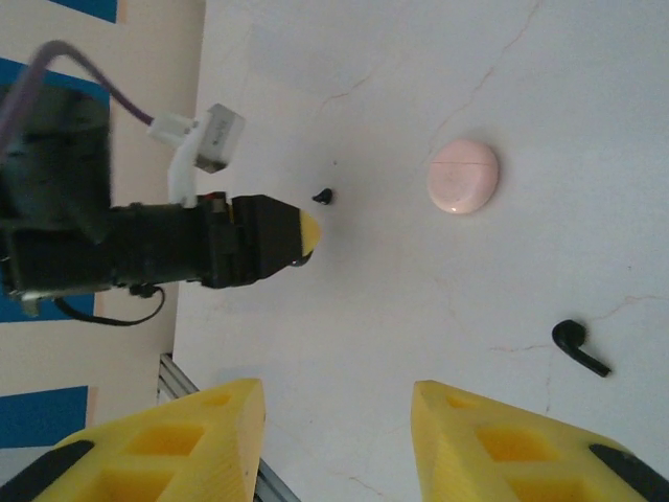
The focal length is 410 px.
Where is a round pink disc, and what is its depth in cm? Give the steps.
Location: (463, 169)
Edge pixels: (455, 212), (470, 140)
Apparent size = √((470 - 455)² + (212 - 140)²) = 74 px
True size ≈ 4.7 cm
Distance = focal length × true size / apparent size = 410 × 4.7 / 74 = 26.0 cm
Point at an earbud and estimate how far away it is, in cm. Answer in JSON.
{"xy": [570, 334], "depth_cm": 21.9}
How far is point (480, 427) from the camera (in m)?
0.069
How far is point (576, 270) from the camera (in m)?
0.225
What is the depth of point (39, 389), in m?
0.695
